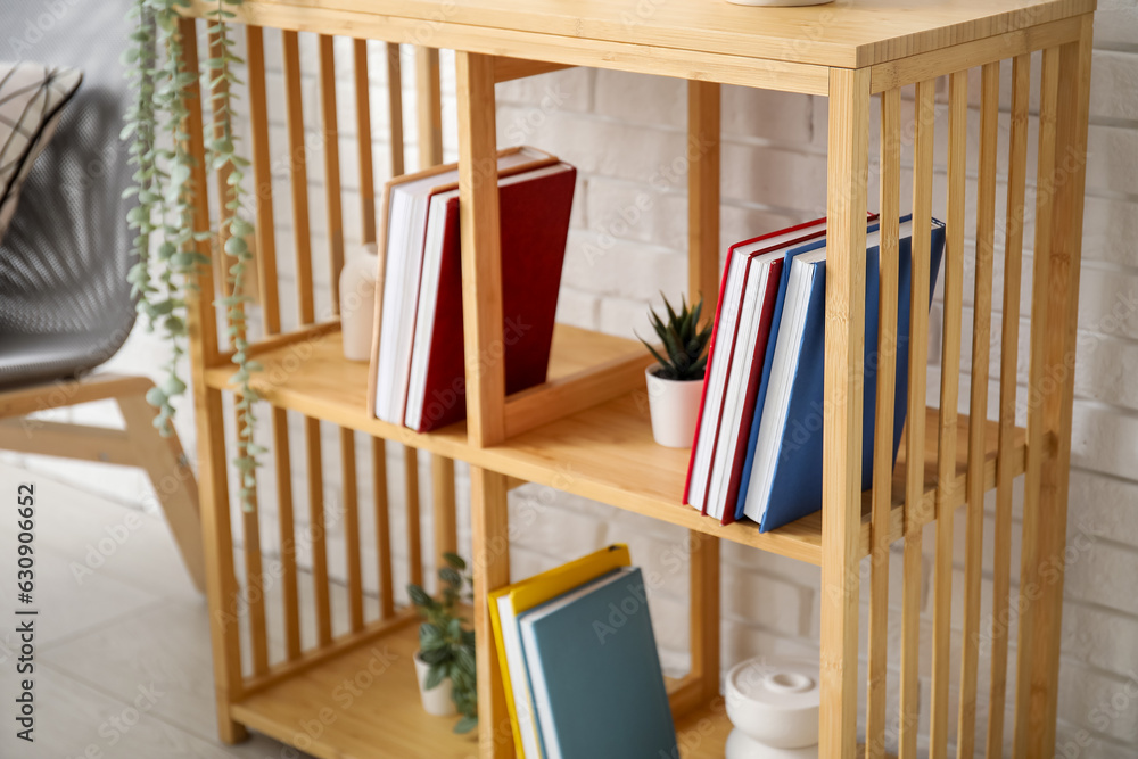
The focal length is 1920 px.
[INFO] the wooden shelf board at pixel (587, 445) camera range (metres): 1.48
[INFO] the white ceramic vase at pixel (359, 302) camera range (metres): 1.65
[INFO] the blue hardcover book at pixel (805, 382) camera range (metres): 1.31
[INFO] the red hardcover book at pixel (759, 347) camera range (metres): 1.31
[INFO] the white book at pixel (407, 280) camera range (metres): 1.49
